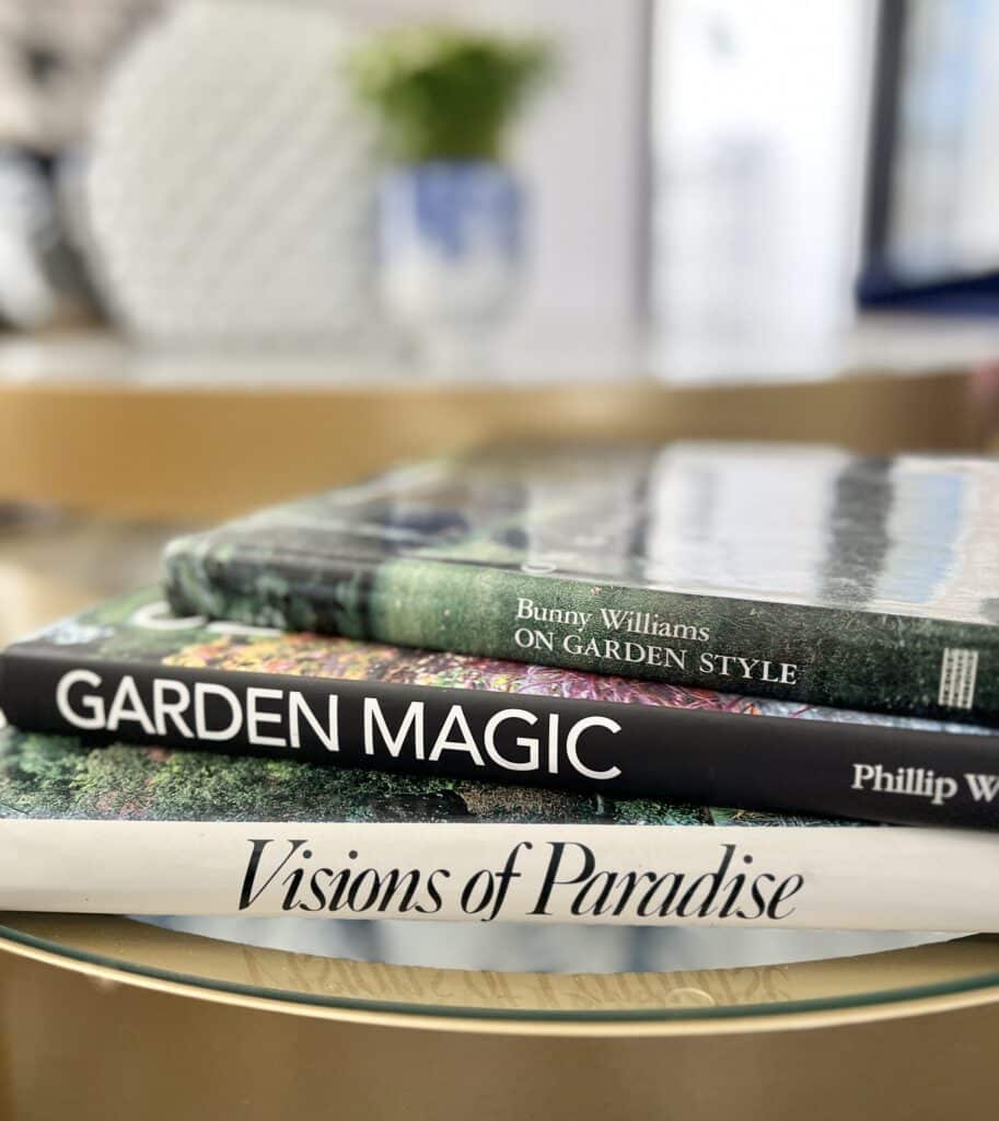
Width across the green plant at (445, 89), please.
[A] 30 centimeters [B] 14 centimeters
[B]
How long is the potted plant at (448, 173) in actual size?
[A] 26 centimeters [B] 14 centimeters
[A]
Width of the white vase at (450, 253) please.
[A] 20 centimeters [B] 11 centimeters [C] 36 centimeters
[B]
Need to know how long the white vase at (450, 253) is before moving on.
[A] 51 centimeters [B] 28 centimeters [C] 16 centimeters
[C]
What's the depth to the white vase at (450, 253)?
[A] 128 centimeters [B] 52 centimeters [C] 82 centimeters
[A]
